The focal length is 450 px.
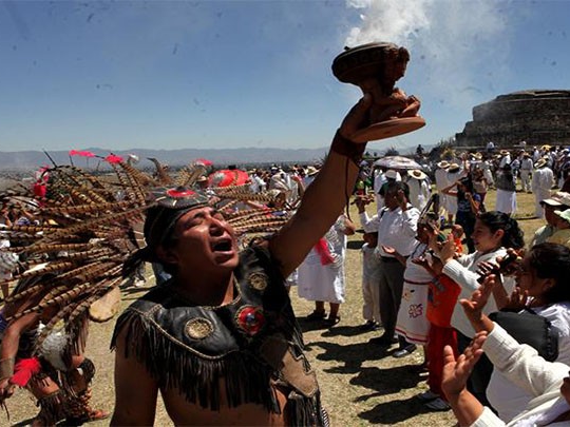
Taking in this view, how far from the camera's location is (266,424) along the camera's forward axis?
1.69 meters

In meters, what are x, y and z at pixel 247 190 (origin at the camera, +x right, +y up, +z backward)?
(-0.21, 0.13, -2.62)

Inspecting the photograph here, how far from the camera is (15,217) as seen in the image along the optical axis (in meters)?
6.34

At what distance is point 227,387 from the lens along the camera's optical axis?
64.1 inches

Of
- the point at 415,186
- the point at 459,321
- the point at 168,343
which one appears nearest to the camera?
the point at 168,343

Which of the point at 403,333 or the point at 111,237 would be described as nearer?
the point at 111,237

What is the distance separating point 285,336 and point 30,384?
2976 mm

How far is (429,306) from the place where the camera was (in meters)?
3.96

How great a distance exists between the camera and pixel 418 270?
4.45m

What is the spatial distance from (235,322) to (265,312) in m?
0.13

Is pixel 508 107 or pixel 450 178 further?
pixel 508 107

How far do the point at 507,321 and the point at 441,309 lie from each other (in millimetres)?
1378

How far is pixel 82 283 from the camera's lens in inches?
74.8

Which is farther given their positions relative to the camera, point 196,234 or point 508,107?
point 508,107

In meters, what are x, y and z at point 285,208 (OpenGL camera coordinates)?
(0.00, 0.03, -2.40)

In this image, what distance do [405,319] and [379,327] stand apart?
165 centimetres

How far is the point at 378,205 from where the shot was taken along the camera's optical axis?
11.0 metres

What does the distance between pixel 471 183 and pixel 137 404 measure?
816 centimetres

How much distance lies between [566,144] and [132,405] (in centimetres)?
3861

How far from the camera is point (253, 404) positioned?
5.44 feet

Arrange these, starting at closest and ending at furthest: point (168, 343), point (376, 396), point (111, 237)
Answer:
point (168, 343) → point (111, 237) → point (376, 396)

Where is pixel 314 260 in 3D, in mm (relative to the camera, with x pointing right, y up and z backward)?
(399, -647, -6104)

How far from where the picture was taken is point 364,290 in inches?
225
